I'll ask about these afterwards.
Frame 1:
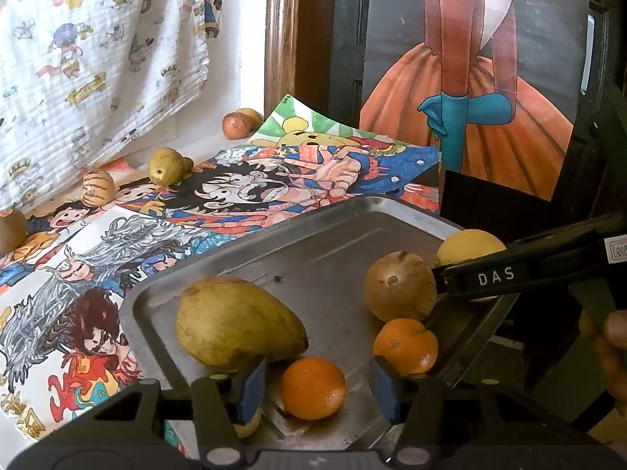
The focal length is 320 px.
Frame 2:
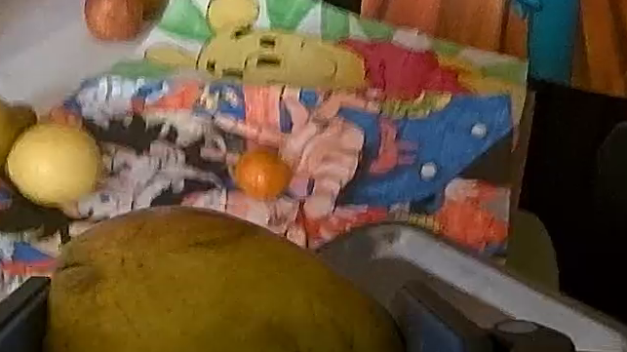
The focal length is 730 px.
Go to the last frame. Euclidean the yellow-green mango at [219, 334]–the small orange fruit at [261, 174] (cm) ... 37.0
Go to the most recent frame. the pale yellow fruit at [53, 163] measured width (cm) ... 6.2
